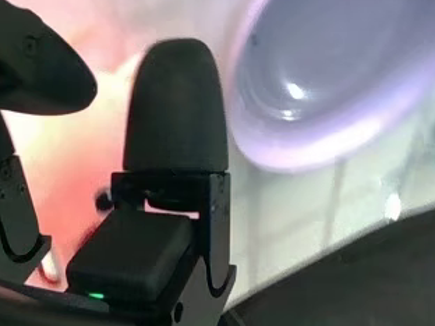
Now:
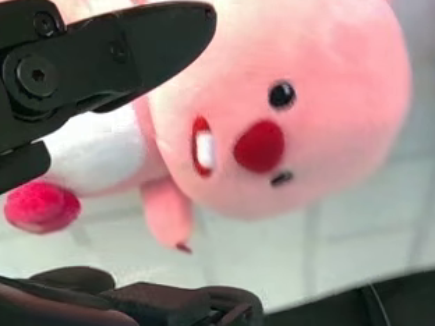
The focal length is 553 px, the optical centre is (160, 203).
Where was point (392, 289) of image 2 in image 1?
[244, 303]
